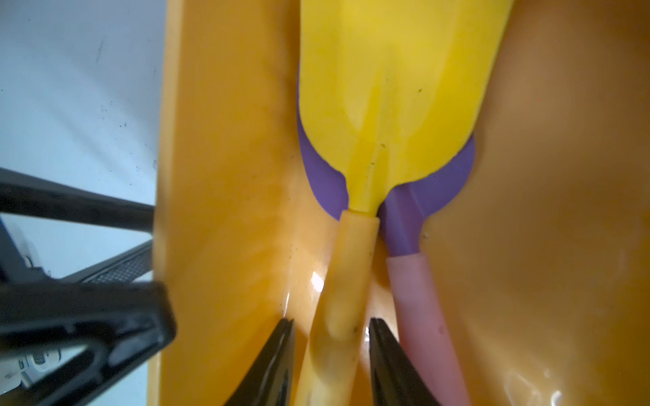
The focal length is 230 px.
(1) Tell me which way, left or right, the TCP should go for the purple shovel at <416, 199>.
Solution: With the gripper as reference, the purple shovel at <416, 199> sits to the right.
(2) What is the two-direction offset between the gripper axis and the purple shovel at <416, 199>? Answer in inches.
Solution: Aligning the claw with the purple shovel at <416, 199> in the gripper frame takes 1.5in right and 1.8in up.
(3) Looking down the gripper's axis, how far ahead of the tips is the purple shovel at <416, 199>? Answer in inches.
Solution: The along-axis distance from the fingertips to the purple shovel at <416, 199> works out to 0.9in.
